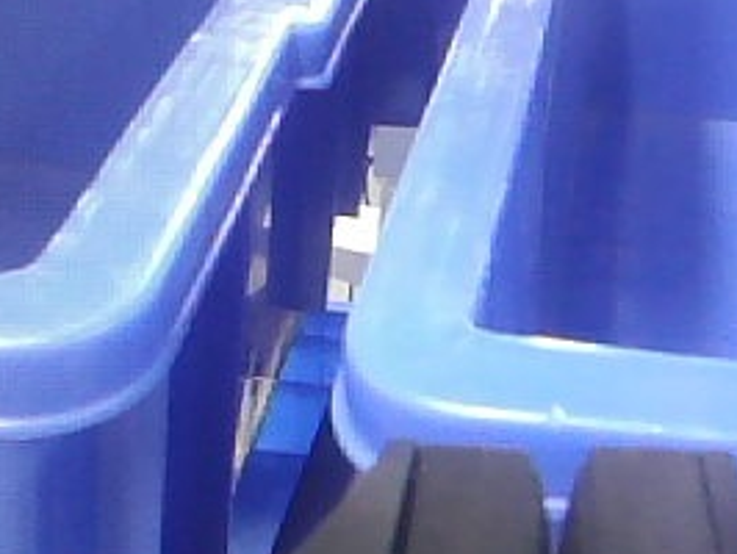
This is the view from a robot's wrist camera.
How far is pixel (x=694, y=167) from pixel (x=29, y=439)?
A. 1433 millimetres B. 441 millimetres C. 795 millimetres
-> B
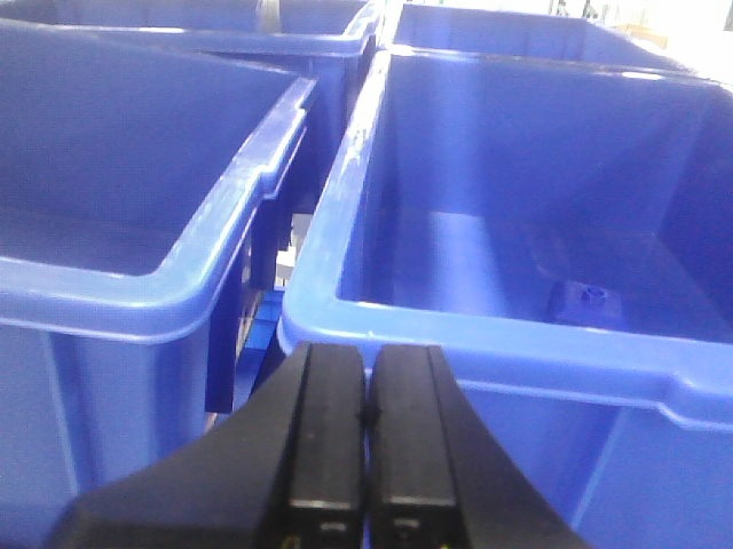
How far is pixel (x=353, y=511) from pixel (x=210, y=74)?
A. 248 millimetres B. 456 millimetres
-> B
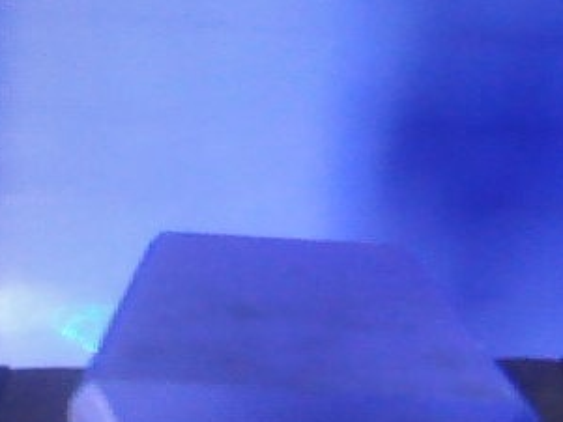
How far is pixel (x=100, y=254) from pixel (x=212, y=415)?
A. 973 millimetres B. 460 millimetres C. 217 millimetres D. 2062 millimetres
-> C
